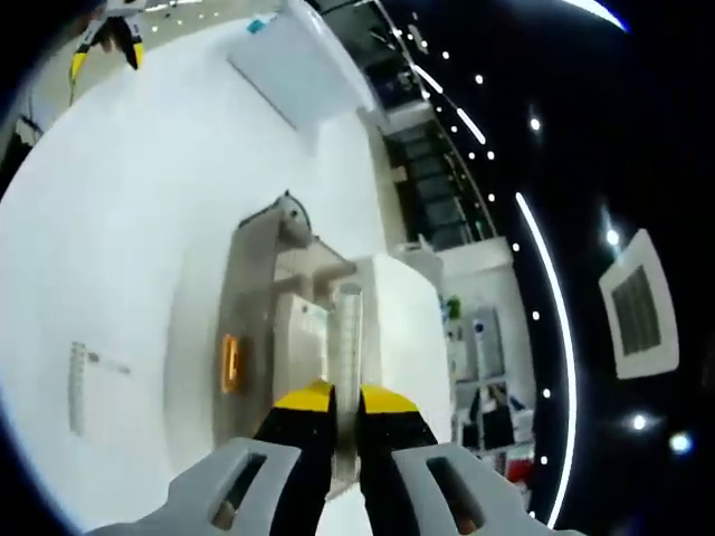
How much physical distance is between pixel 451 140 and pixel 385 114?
75.87 inches

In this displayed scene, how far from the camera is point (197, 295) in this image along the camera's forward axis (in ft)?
0.884

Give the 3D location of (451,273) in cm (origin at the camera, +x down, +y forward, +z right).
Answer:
(-6.1, 488.6, 222.0)

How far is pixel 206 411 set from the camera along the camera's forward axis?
225mm

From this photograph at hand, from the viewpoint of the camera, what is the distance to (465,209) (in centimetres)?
471.9

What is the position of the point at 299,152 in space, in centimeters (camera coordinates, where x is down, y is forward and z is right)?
(-36.0, 61.2, -14.8)

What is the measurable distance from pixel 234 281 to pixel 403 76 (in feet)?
22.951

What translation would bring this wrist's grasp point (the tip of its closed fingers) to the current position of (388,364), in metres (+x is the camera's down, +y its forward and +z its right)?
(0.021, 0.064, 0.021)

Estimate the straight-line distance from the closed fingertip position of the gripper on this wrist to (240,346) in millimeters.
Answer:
79

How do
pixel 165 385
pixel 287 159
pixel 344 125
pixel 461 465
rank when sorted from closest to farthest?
pixel 461 465
pixel 165 385
pixel 287 159
pixel 344 125

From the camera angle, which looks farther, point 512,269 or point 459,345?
point 512,269

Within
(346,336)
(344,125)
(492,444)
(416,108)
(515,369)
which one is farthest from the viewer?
(416,108)

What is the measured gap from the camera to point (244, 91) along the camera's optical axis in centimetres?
41.3

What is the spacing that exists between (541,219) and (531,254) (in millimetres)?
1254

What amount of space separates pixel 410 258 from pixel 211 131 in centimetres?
218.7

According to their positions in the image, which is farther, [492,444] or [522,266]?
[522,266]

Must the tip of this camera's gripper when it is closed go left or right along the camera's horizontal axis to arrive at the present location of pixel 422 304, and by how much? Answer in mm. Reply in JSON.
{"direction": "right", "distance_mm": 78}

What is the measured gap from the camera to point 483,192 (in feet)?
14.776

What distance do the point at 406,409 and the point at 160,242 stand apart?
318mm

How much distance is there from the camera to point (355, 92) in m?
0.477

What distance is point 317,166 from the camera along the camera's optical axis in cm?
69.4

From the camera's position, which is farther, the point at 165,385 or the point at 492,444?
the point at 492,444

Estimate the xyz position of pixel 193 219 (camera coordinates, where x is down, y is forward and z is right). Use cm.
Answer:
(-8.2, 28.3, -22.9)

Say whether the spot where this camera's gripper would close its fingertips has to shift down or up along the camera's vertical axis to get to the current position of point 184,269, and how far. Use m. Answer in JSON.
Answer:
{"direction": "up", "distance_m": 0.063}

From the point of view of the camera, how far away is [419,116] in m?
5.130

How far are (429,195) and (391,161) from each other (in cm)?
142.4

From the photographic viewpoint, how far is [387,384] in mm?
182
